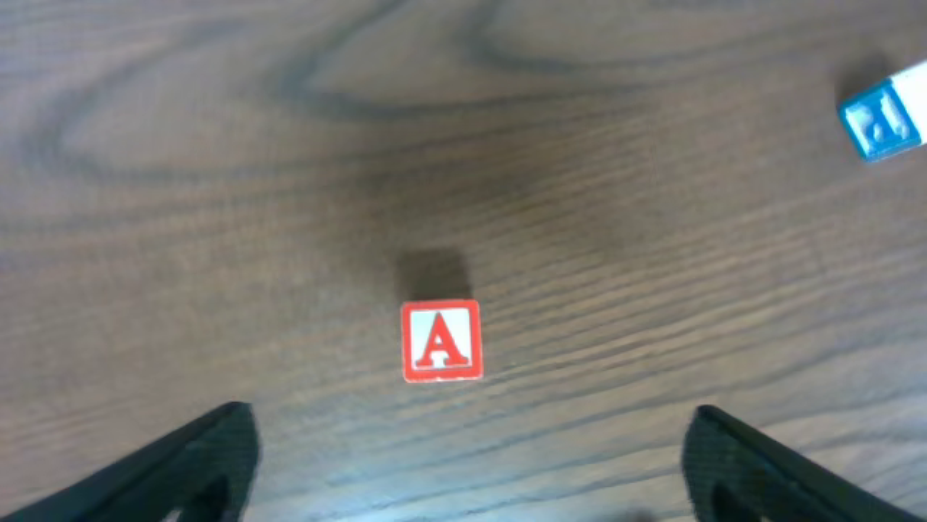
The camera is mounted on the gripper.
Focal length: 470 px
How far to the side of the end effector does the block located at <442, 335> lie (millimeters)?
left: 9 mm
From the tips of the fingers, how far forward along the approach axis is the block located at <442, 335> (millimeters)?
roughly 78 mm
